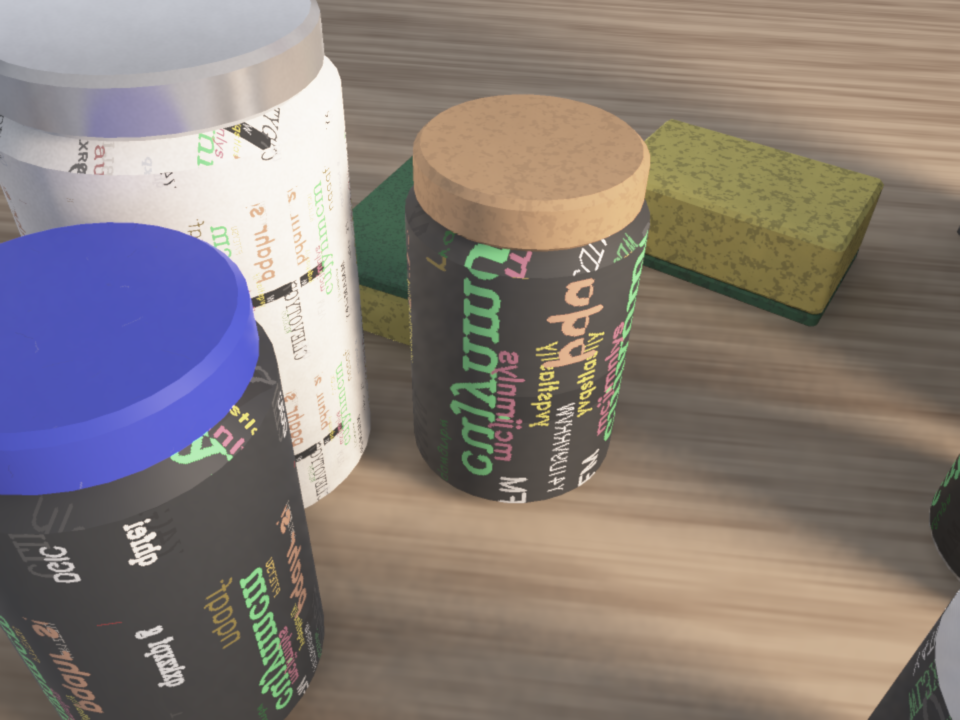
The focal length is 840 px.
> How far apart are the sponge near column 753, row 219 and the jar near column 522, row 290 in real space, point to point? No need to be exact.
167 mm
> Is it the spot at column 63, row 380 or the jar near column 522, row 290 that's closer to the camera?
The spot at column 63, row 380
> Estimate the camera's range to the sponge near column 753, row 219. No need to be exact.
346 mm
